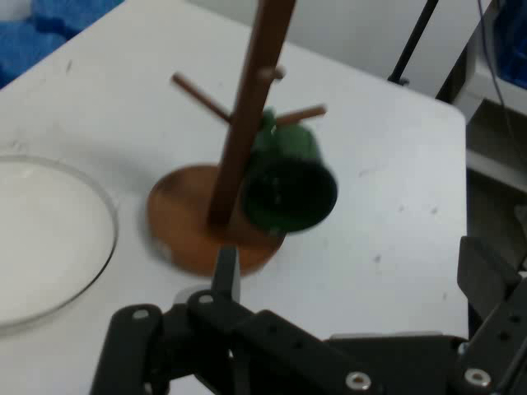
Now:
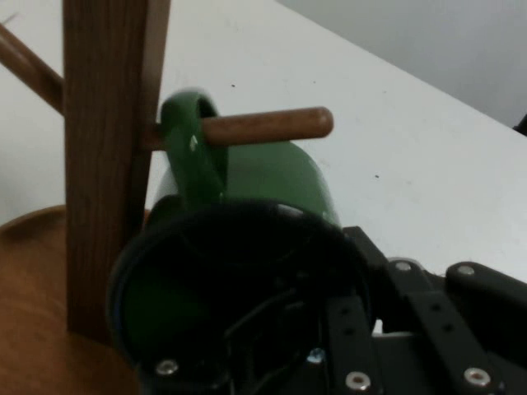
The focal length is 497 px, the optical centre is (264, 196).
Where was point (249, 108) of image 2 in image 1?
[229, 103]
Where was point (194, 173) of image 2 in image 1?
[278, 144]
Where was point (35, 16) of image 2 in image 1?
[80, 63]
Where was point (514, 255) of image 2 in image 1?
[391, 163]
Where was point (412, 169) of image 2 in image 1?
[330, 125]
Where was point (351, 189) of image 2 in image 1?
hidden
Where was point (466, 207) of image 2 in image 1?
[363, 142]
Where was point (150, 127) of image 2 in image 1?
[254, 130]
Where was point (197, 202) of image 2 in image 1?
[282, 153]
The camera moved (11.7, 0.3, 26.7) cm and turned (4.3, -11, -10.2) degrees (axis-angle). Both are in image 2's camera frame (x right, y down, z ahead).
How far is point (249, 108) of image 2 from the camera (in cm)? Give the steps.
Same point in image 1: (229, 103)
Lens distortion: small
With the camera's turn undone = (229, 103) rotated by (-4.3, 11, 10.2) degrees = (338, 144)
Disparity in x = 338 - 249 = 89 px
Pixels from centre = 338 - 264 = 74 px
Depth = (focal length × move right - pixels from centre × move ahead) / disparity = (497 × 11.7 - 74 × 26.7) / 89 = (5814.9 - 1975.8) / 89 = 3839.1 / 89 = 43.1 cm
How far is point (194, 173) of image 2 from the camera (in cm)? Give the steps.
Same point in image 1: (278, 144)
Lens distortion: small
With the camera's turn undone = (278, 144) rotated by (-4.3, 11, 10.2) degrees = (380, 193)
Disparity in x = 380 - 194 = 186 px
Pixels from centre = 380 - 264 = 116 px
Depth = (focal length × move right - pixels from centre × move ahead) / disparity = (497 × 11.7 - 116 × 26.7) / 186 = (5814.9 - 3097.2) / 186 = 2717.7 / 186 = 14.6 cm
